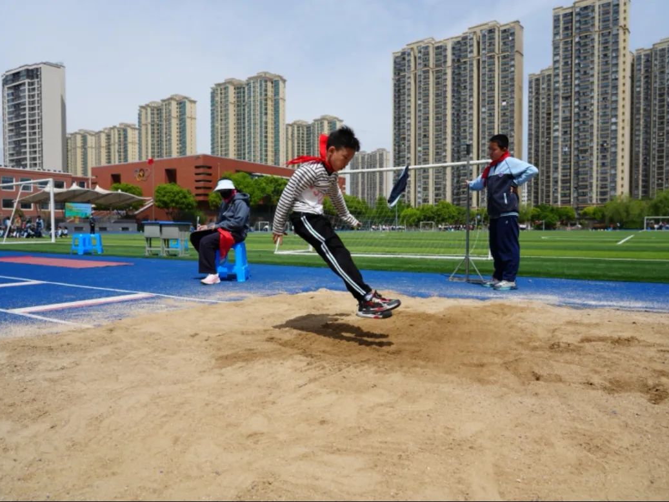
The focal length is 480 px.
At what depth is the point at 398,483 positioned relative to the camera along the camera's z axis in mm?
1876

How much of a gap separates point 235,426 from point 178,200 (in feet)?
248

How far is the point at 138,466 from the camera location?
206 cm

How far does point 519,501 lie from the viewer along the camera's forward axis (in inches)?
69.8

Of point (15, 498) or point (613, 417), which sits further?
point (613, 417)

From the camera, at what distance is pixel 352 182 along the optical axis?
14.5 metres

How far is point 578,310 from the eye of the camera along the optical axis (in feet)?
18.5

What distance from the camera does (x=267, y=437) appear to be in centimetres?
231

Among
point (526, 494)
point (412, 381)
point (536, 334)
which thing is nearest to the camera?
point (526, 494)

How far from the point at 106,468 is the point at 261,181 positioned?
7309 centimetres

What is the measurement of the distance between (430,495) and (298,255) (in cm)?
1380

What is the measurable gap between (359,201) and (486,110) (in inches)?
2774

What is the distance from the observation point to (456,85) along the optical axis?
78440mm

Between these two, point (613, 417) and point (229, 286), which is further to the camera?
point (229, 286)

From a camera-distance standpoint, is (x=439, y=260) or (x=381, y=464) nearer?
(x=381, y=464)

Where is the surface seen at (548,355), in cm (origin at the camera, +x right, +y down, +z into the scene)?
(165, 80, 371)

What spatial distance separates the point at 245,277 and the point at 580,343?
20.9ft

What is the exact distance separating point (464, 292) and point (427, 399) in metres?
5.00

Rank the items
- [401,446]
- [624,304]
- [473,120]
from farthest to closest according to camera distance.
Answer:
1. [473,120]
2. [624,304]
3. [401,446]

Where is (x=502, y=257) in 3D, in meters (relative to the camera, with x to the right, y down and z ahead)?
(2.76, 0.10, 7.92)

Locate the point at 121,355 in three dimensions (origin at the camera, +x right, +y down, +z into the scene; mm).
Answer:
(-1691, 833, 3823)

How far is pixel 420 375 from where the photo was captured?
3232 mm

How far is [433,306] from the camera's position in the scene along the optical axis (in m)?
6.02
